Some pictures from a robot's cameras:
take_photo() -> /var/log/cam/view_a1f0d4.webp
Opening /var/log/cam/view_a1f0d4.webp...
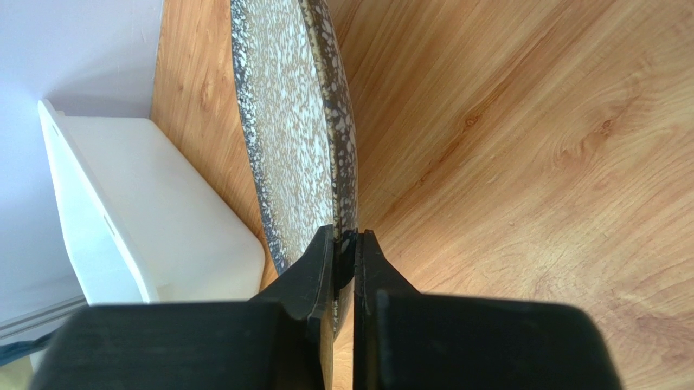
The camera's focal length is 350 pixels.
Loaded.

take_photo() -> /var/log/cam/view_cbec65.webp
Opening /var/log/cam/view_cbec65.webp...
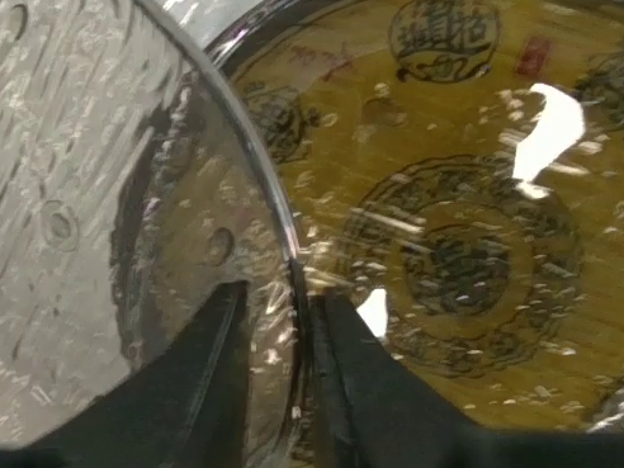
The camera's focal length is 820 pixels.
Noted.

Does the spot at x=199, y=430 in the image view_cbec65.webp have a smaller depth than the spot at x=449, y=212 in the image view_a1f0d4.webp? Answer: yes
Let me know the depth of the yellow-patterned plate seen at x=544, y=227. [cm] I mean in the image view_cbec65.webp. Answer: 16.7 cm
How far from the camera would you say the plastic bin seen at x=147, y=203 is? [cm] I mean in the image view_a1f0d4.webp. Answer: 39.7 cm
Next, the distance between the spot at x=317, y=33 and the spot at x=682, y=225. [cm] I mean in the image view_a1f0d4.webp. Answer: 18.6 cm
